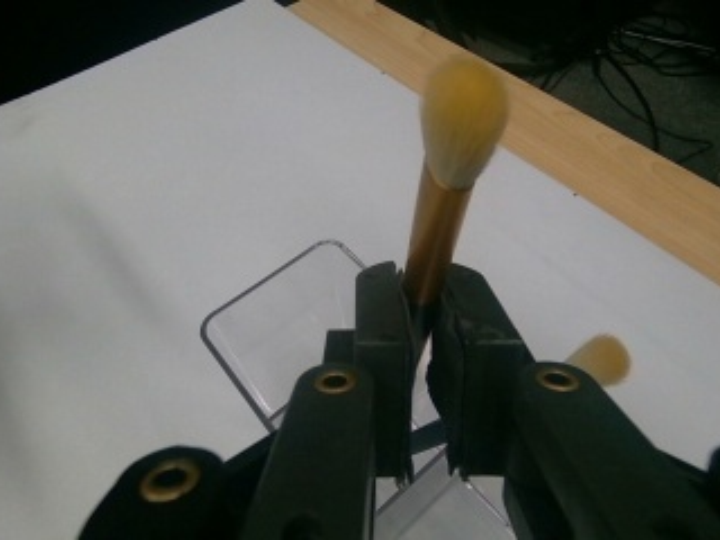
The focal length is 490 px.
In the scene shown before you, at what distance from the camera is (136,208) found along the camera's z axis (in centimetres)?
35.3

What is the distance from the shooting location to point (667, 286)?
284 mm

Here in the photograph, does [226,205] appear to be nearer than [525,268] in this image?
No

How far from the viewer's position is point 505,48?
5.197 ft

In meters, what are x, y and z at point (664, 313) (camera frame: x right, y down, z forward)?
(0.175, 0.025, 0.274)

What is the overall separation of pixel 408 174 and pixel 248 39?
0.785 feet

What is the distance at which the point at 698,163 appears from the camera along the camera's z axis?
49.34 inches

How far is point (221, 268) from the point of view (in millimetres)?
316

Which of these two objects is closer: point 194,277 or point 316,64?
point 194,277

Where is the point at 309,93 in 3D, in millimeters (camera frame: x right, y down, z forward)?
(-43, -151, 417)

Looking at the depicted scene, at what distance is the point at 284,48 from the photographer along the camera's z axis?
458 mm

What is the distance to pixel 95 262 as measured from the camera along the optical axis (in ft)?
1.073

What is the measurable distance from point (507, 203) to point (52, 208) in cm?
32.4

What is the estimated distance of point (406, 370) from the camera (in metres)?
0.076

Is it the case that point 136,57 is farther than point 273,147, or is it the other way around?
point 136,57

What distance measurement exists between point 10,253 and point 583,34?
163.4 cm

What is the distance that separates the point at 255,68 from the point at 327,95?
3.17 inches
